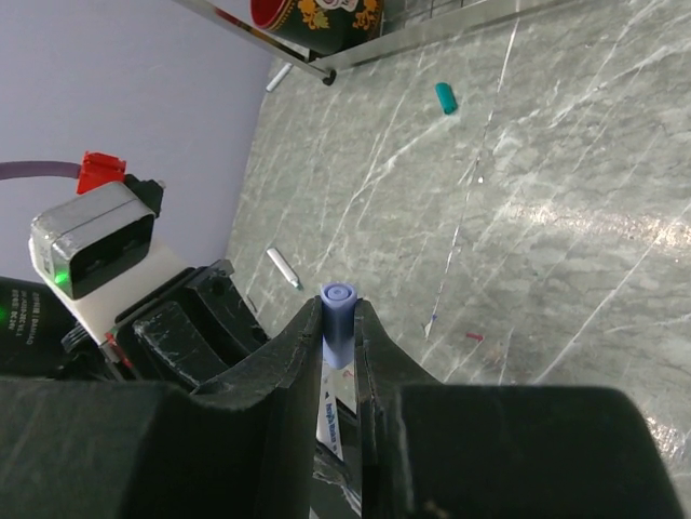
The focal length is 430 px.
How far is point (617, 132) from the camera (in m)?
0.279
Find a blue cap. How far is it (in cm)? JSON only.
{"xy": [338, 311], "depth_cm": 13.8}
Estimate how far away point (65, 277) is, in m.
0.177
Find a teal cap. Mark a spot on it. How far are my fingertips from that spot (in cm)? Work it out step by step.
Where the fingertips would meet: at (338, 310), depth ≈ 14.9 cm
Teal cap: at (446, 98), depth ≈ 39.4 cm
Ahead = object depth - fingertip depth = 39.4 - 14.9 = 24.5 cm
Right of the fingertips ≈ 9.2 cm
Down from the fingertips ≈ -16.6 cm
Distance = √(ahead² + right² + down²) = √(24.5² + 9.2² + (-16.6)²) = 31.0 cm
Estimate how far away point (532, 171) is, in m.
0.323
